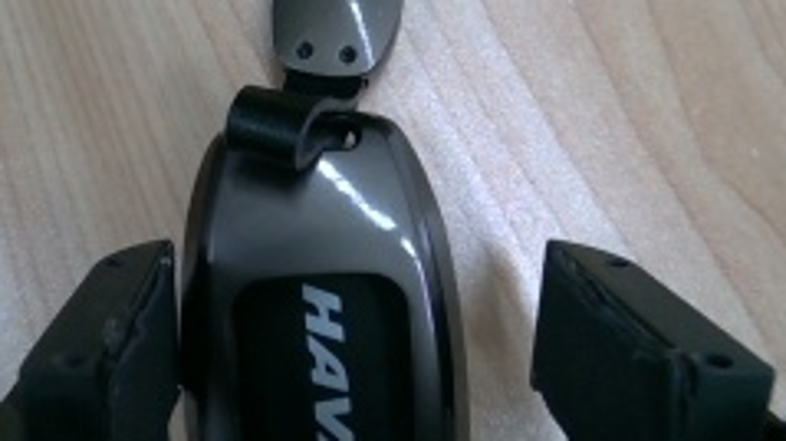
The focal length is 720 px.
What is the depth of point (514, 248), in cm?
11.8
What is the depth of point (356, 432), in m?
0.100
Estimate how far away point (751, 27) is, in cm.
11.8
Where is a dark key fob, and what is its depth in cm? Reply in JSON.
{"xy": [320, 301], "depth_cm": 9.6}
